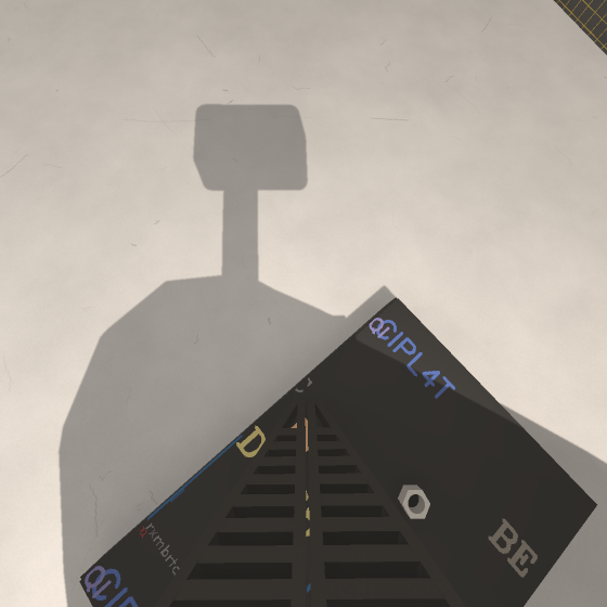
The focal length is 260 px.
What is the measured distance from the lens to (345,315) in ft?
0.466

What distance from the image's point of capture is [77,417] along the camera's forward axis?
0.126 metres

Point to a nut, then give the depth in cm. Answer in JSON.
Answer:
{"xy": [422, 504], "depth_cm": 10.5}

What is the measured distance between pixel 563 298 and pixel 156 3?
1.134ft

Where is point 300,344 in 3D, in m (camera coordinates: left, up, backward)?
(0.001, -0.021, -0.138)

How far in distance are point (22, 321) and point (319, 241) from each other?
6.40 inches

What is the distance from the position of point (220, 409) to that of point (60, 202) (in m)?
0.154

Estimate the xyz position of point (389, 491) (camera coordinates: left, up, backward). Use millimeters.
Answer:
(-35, -77, -108)

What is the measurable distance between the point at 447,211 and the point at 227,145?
0.144 m

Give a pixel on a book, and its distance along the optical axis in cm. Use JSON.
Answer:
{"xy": [402, 439], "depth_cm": 11.3}

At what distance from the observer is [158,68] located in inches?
7.22

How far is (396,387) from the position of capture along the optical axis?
11.9 centimetres

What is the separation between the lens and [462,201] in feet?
0.533

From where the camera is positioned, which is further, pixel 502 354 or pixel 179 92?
pixel 179 92

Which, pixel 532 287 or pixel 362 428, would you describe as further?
pixel 532 287

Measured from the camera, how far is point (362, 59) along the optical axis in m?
0.191

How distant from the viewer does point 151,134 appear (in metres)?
0.169

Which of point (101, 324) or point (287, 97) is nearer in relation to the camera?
point (101, 324)

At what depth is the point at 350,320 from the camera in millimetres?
141
